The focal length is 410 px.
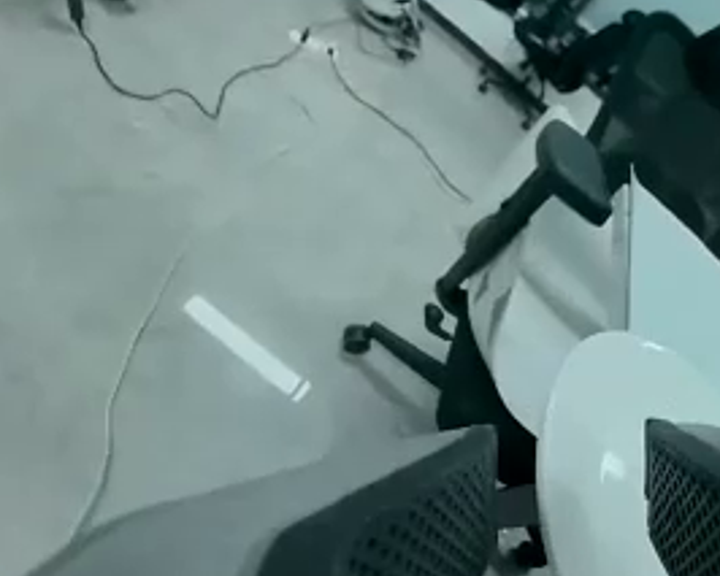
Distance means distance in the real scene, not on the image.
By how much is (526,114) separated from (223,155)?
2.252m

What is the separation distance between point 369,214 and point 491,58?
2.366 m

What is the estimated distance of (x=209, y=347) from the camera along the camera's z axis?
904 mm

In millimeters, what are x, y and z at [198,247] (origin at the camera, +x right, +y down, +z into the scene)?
(-374, -85, 1022)

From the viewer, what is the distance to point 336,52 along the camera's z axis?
1.818 meters

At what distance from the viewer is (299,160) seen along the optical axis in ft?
4.355

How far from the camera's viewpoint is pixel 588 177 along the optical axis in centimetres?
33.0

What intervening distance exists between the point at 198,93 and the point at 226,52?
0.955 feet

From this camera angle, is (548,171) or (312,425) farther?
(312,425)

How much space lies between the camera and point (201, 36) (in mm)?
1445

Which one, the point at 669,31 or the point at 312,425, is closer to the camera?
the point at 669,31

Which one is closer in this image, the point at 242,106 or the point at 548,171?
the point at 548,171

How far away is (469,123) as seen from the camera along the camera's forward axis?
207.8cm

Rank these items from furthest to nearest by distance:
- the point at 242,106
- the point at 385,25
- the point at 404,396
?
the point at 385,25 → the point at 242,106 → the point at 404,396

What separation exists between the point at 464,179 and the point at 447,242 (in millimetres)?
446

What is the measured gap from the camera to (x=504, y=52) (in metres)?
2.761

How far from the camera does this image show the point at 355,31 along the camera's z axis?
2078 mm

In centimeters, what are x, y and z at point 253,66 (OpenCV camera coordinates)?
(-44.3, -77.8, 148.8)

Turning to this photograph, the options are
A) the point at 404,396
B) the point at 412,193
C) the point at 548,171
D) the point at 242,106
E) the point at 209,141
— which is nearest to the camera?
the point at 548,171

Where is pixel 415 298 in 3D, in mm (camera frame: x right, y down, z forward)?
(153, 32, 1195)

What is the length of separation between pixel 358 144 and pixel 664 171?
111.2cm

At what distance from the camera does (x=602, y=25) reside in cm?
249.6

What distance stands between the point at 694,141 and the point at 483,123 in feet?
5.672
